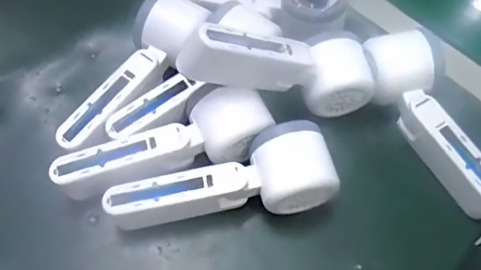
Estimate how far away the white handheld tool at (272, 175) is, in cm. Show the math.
Edges: (119, 227), (328, 149)
Physical size parallel to the image plane ≈ 16.5 cm
Size in the image = √((328 - 119)² + (227 - 149)²) = 223 px
Focal length ≈ 480 px
Distance from the camera = focal length · physical size / size in the image = 480 · 16.5 / 223 = 35.5 cm
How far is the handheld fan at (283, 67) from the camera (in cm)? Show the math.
Edges: (175, 62), (373, 78)
Physical size parallel to the image plane ≈ 15.3 cm
Size in the image = √((373 - 175)² + (78 - 62)²) = 199 px
Distance from the camera = focal length · physical size / size in the image = 480 · 15.3 / 199 = 36.9 cm
